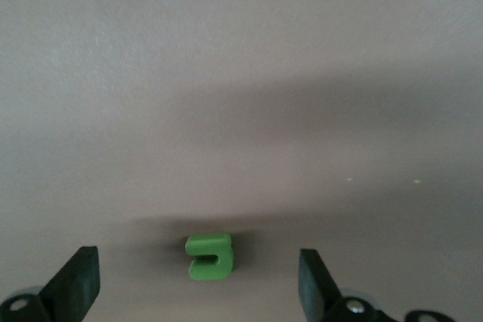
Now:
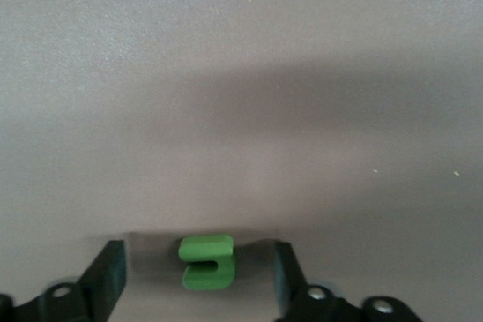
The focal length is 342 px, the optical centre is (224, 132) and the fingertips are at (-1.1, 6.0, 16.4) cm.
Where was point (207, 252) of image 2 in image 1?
[209, 247]
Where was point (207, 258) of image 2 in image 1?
[209, 253]
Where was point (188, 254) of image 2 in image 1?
[193, 249]
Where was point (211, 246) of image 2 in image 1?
[214, 243]
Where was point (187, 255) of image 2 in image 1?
[192, 250]
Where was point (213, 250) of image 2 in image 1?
[215, 246]
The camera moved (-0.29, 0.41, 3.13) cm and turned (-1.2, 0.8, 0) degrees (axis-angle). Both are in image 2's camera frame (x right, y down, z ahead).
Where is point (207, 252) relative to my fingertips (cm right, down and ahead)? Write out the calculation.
Match in image 1: (209, 247)
Lens distortion: small
With the camera's turn undone = (209, 247) rotated by (1.2, -0.8, 0) degrees = (204, 239)
Disparity in y = 239 − 252 = -13 px
Pixels from centre = 239 − 132 = 107 px
Depth = (focal length × move down − pixels from centre × move ahead) ÷ disparity = (342 × 0.41 − 107 × 3.13) ÷ (-13) = (140.22 − 334.91) ÷ (-13) = -194.69 ÷ (-13) = 15.0 cm
Right of the camera = (x − centre x) × depth ÷ focal length = (207 − 224) × 15.0 ÷ 342 = -0.7 cm
Down from the camera = (y − centre y) × depth ÷ focal length = (252 − 132) × 15.0 ÷ 342 = 5.3 cm
From the fingertips = (right, down, depth) − fingertips = (-0.7, 5.3, 15.0) − (-1.1, 6.0, 16.4) = (0.4, -0.7, -1.4) cm
Would the fingertips close on that exact spot? yes
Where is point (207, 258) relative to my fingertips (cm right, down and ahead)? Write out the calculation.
Match in image 1: (209, 253)
Lens distortion: small, but the parallax is too slight for a reliable depth
Depth ≈ 15.0 cm
Right of the camera = (x − centre x) × depth ÷ focal length = (207 − 224) × 15.0 ÷ 342 = -0.7 cm
Down from the camera = (y − centre y) × depth ÷ focal length = (258 − 132) × 15.0 ÷ 342 = 5.5 cm
From the fingertips = (right, down, depth) − fingertips = (-0.7, 5.5, 15.0) − (-1.1, 6.0, 16.4) = (0.4, -0.5, -1.4) cm
Would the fingertips close on that exact spot? yes
